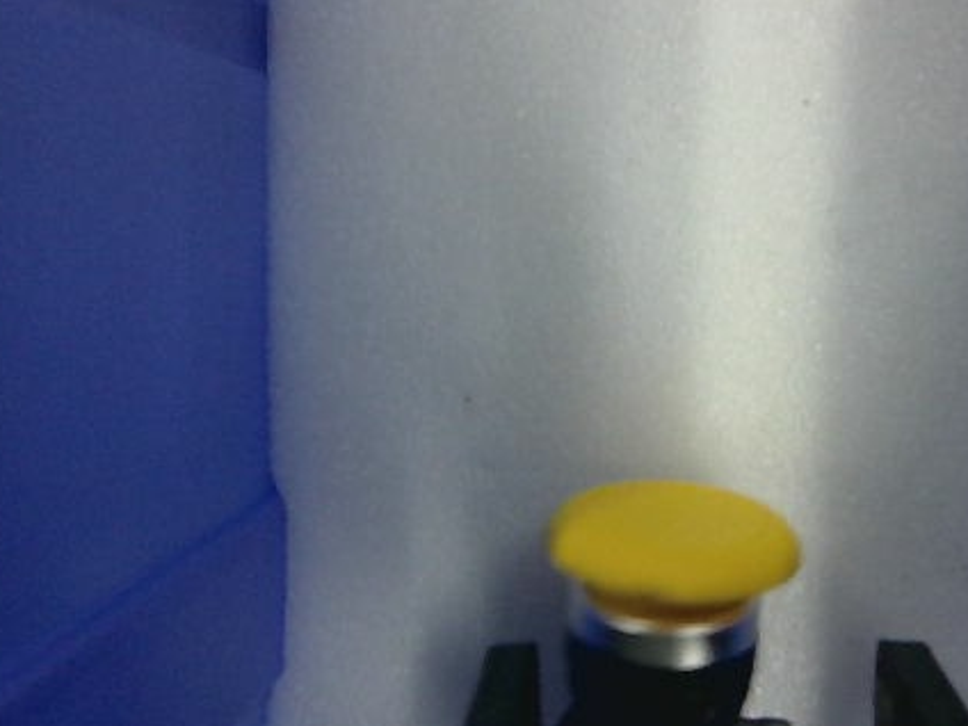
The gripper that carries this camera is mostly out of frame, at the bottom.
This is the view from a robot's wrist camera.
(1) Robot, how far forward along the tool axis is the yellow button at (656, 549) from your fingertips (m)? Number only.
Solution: 0.007
